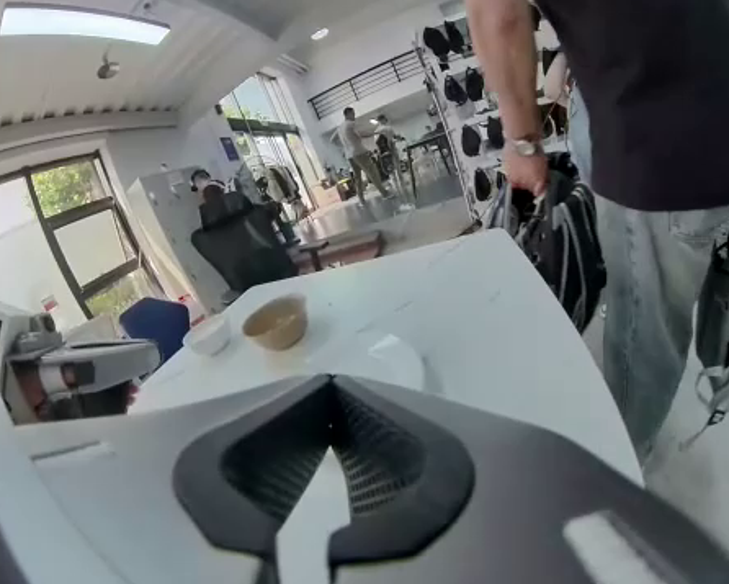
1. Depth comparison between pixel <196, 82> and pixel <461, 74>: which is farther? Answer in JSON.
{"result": "pixel <196, 82>"}
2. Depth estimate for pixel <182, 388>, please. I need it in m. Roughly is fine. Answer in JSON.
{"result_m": 0.4}
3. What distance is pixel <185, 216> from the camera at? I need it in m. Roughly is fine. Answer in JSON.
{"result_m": 2.2}
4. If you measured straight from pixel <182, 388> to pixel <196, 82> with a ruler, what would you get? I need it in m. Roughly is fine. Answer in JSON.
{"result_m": 3.7}
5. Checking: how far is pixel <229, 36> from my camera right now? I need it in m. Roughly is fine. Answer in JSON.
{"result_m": 1.5}
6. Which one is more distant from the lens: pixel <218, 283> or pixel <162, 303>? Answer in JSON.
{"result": "pixel <218, 283>"}
